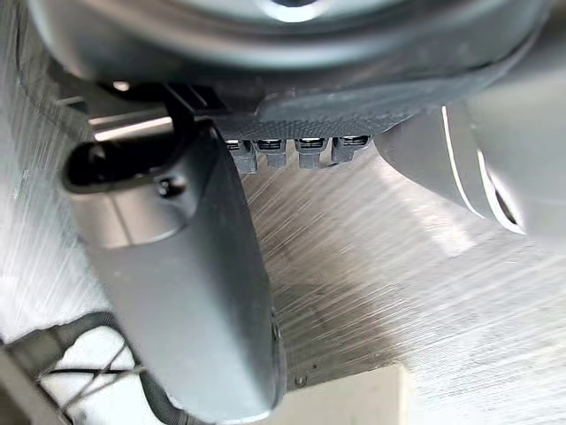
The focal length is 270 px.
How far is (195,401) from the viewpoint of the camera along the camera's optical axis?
2.61 inches

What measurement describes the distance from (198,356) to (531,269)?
764 millimetres

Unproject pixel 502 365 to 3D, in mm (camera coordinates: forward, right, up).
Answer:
(674, 543, -378)

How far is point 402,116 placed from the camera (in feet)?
0.23

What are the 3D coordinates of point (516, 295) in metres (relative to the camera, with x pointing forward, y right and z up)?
(0.610, 0.521, -0.181)

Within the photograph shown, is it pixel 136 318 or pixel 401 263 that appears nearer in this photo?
pixel 136 318

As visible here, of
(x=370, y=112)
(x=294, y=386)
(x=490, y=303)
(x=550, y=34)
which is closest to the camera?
(x=370, y=112)

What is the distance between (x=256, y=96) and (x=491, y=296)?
781 mm

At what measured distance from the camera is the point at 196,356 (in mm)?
60

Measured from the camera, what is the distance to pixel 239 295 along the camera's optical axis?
6.3 centimetres

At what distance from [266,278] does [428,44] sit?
73 mm

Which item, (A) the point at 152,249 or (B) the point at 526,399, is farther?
(B) the point at 526,399

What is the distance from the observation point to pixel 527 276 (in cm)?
59.1

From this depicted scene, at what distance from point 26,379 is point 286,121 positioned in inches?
22.85

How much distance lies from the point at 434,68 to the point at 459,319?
0.80 meters

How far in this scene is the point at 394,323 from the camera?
74.7cm

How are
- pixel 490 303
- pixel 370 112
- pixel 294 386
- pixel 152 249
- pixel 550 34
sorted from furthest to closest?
pixel 294 386
pixel 490 303
pixel 550 34
pixel 370 112
pixel 152 249

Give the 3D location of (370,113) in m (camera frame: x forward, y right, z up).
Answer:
(0.069, 0.021, 0.026)

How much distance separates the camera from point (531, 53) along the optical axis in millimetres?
139

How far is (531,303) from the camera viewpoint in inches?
23.78

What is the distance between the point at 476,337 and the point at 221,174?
847 millimetres

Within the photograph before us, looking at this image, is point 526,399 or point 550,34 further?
point 526,399

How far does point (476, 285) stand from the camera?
0.64 meters
